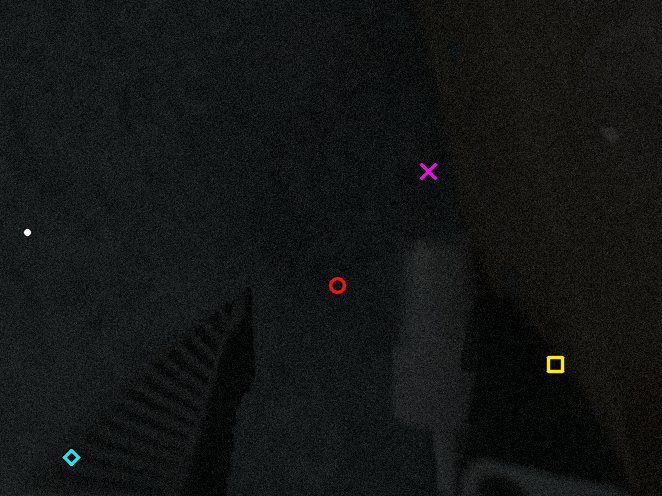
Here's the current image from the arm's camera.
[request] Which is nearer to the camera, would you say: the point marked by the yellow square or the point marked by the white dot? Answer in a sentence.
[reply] The point marked by the yellow square is closer.
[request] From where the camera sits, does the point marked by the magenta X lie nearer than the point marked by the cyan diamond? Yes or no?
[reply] no
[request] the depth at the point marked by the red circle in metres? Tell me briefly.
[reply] About 0.146 m from the camera.
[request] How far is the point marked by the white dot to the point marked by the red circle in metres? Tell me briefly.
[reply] Just about 0.081 m.
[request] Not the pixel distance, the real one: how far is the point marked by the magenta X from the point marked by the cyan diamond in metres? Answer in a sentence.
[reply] I'd say 0.100 m.
